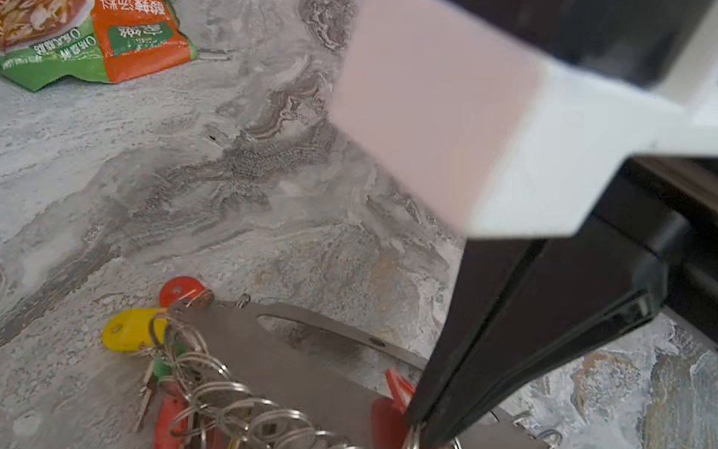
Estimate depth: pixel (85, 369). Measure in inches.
Its depth is about 9.0 in.

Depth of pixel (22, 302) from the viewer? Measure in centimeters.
It's 24.1 cm away.

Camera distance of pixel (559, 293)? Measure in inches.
Depth: 4.7 in.

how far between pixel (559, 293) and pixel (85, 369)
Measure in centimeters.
About 20.8 cm, straight-line.

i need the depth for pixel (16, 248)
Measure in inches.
The depth is 10.2 in.

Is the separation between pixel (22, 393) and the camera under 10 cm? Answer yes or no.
No.

